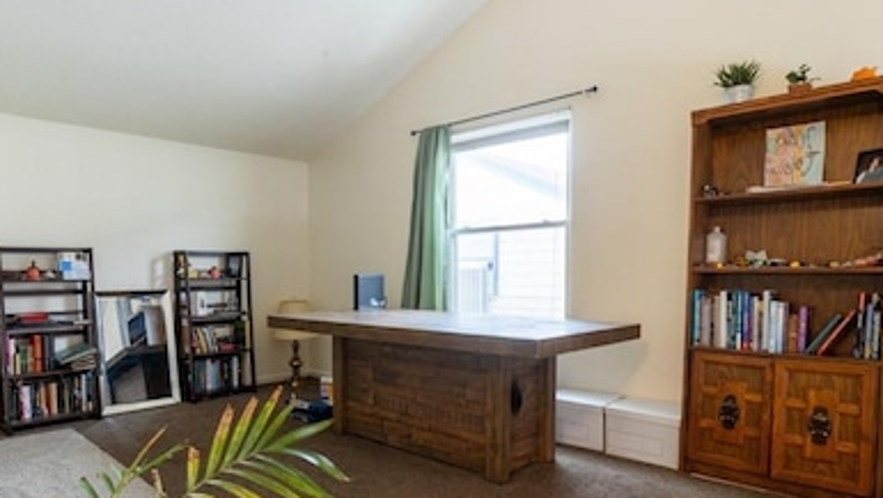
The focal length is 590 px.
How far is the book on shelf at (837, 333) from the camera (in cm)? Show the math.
Opposite edges: (855, 312), (816, 355)
True size ≈ 25.7 cm
Size in pixels = sqrt((855 - 816)^2 + (355 - 312)^2) = 58 px
Depth = focal length * true size / size in pixels = 590 * 25.7 / 58 = 261.4 cm
